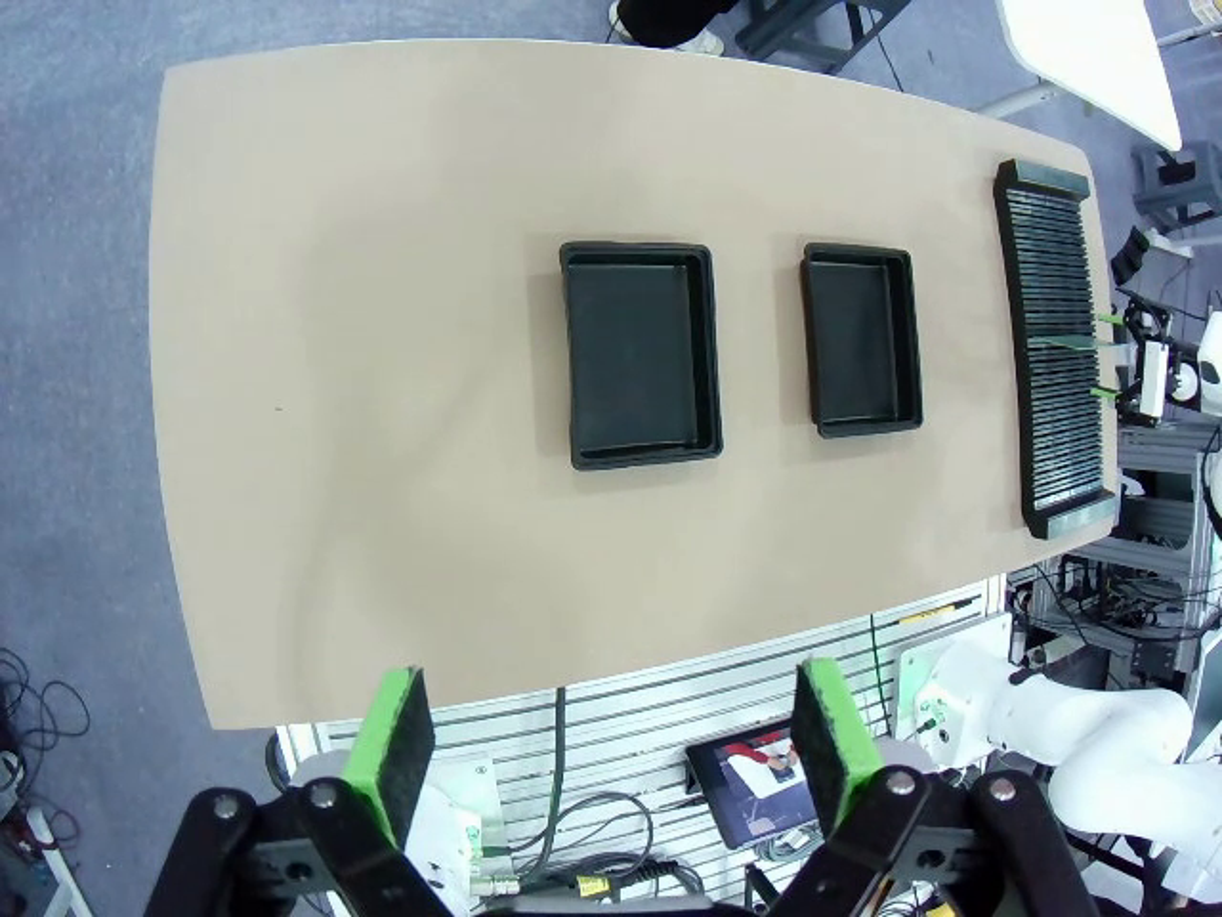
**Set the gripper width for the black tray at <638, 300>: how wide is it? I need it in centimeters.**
12.9 cm

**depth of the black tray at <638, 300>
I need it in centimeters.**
60.1 cm

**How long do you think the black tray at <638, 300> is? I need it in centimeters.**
18.9 cm

